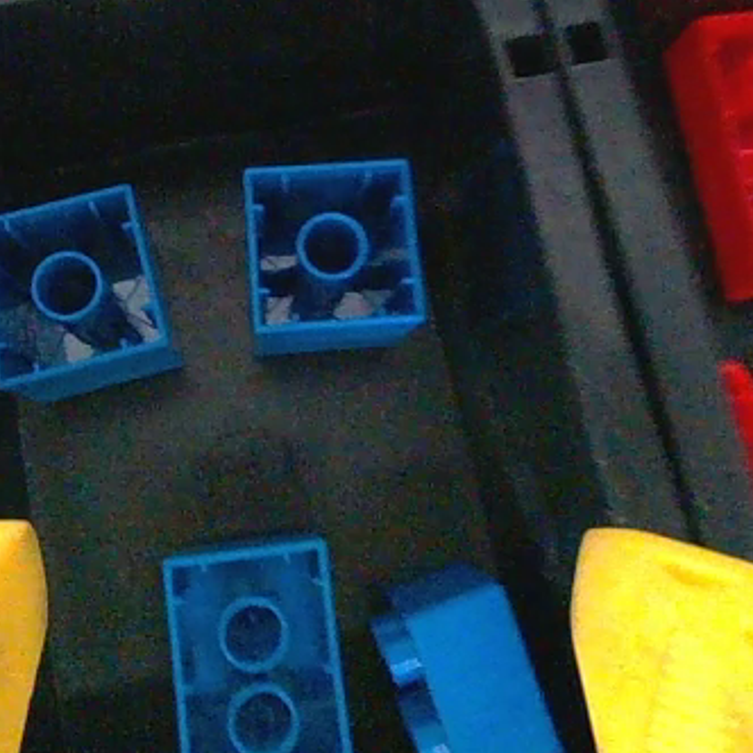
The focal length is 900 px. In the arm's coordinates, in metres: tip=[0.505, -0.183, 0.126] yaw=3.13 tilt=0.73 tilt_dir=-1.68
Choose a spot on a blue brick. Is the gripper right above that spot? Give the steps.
Blue brick: at (250, 606)
Going straight down, the gripper lands at: (272, 537)
Offset right in the picture: about -0.004 m
Offset up in the picture: about -0.013 m
Picture right, in the arm's axes = (cos(yaw), sin(yaw)) = (cos(3.13), sin(3.13)) = (-1.000, 0.012)
Picture up, in the arm's axes = (-sin(yaw), cos(yaw)) = (-0.012, -1.000)
Move = offset right * picture right + offset up * picture up = -0.004 * (-1.000, 0.012) + (-0.013) * (-0.012, -1.000) = (0.004, 0.013) m
New position = tip + move = (0.505, -0.183) + (0.004, 0.013) = (0.509, -0.170) m
Distance to move = sqrt(0.004^2 + 0.013^2) = 0.014 m
Lined up (within 0.02 m)? 0.014 < 0.02, so yes
